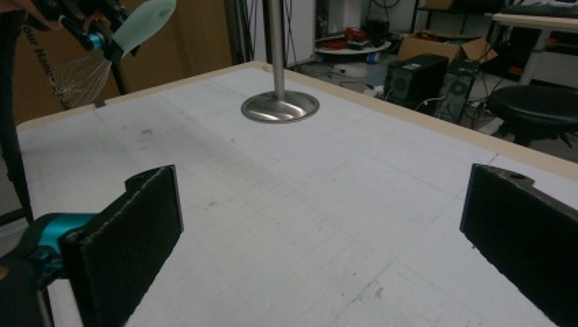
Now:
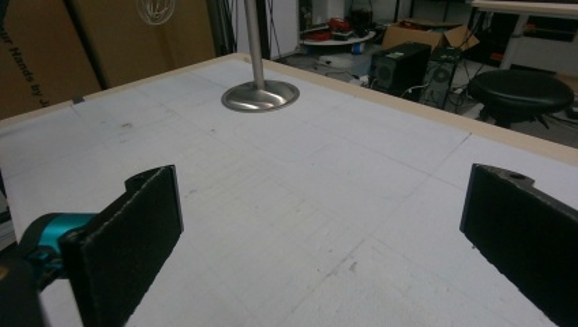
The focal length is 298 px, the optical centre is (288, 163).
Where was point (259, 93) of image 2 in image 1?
[279, 104]
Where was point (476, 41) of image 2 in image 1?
[494, 54]
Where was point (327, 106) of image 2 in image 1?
[348, 120]
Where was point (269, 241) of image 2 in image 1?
[291, 261]
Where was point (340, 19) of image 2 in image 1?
[356, 29]
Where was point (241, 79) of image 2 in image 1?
[261, 89]
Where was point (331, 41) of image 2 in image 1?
[347, 50]
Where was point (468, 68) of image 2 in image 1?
[486, 82]
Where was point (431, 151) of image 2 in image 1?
[456, 172]
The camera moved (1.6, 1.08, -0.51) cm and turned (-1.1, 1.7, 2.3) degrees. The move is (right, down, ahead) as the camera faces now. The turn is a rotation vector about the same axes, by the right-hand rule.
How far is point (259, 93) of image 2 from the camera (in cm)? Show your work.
Match in image 1: (279, 104)
Lens distortion: small
Corrected for the turn = (279, 104) rotated by (1.1, -1.7, -2.3) degrees = (268, 99)
Disparity in x = 268 - 259 = 9 px, too small to triangulate
Estimated depth ≈ 55.3 cm
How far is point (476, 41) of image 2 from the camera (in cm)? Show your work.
Match in image 1: (494, 54)
Lens distortion: small
Corrected for the turn = (494, 54) rotated by (1.1, -1.7, -2.3) degrees = (478, 42)
Disparity in x = 478 - 476 = 2 px, too small to triangulate
Estimated depth ≈ 229.8 cm
